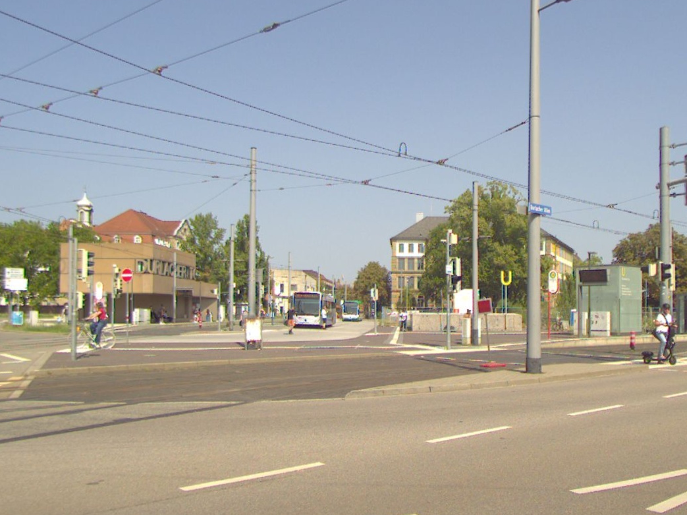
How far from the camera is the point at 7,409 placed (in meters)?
9.88

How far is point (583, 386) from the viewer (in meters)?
12.0

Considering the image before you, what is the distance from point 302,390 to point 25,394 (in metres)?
4.84

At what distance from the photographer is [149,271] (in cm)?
6358

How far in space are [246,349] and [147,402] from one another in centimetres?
1225

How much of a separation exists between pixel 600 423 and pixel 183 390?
7533 millimetres

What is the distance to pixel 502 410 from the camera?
9329 mm

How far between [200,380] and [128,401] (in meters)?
2.89

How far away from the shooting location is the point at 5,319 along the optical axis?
45253mm

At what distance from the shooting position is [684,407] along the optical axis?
9278 mm

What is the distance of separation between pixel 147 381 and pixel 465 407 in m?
7.30

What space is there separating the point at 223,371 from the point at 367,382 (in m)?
4.22

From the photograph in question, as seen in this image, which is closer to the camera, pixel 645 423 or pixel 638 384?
pixel 645 423

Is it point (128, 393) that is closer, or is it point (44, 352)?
point (128, 393)

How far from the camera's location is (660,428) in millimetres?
7603

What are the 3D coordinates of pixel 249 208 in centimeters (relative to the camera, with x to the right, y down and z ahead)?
(-369, -184, 2611)

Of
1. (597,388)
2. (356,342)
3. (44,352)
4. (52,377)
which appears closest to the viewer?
(597,388)

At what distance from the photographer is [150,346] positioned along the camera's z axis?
25.2 m

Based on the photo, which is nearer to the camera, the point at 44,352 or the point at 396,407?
the point at 396,407

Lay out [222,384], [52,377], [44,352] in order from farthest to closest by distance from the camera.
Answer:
[44,352], [52,377], [222,384]

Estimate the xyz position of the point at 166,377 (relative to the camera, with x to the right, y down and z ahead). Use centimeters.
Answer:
(-388, 255, 1441)

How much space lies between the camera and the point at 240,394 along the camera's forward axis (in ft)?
38.2

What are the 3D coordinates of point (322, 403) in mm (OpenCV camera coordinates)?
(-329, 2206, 10125)
